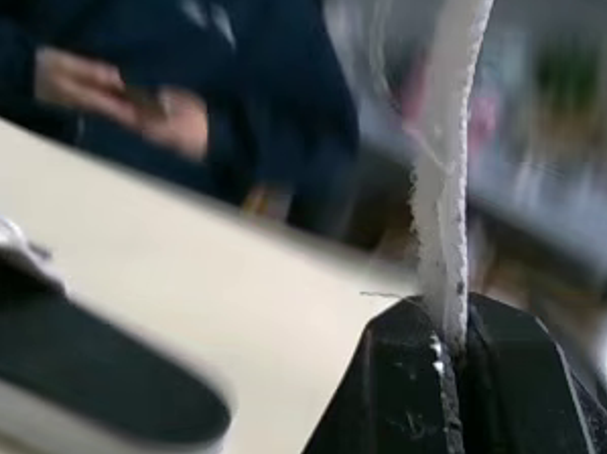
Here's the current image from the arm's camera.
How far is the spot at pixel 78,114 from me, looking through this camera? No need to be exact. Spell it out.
thirty-eight inches
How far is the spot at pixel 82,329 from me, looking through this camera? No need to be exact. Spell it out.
fifteen inches
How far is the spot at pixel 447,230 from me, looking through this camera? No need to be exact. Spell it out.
three inches
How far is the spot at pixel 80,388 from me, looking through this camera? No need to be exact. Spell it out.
fourteen inches
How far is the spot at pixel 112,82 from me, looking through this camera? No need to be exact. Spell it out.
thirty-eight inches
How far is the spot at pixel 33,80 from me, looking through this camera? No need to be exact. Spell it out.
thirty-seven inches
